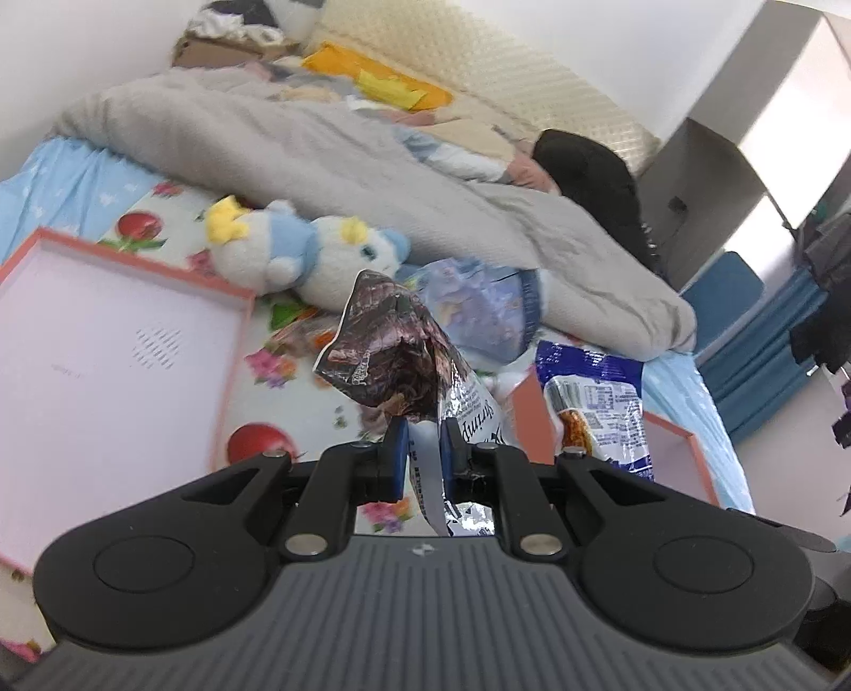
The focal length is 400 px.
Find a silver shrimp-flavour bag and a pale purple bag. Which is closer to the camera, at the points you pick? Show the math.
Silver shrimp-flavour bag: at (394, 350), depth ≈ 16.6 cm
Pale purple bag: at (480, 308), depth ≈ 51.7 cm
Depths: 16.6 < 51.7
Answer: silver shrimp-flavour bag
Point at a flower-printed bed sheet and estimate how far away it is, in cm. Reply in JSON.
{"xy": [276, 414], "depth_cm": 36.0}
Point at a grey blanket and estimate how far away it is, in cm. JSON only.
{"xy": [330, 154], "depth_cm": 61.2}
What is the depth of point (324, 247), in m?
0.434
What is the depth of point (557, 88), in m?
1.561
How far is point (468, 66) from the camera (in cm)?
150.7
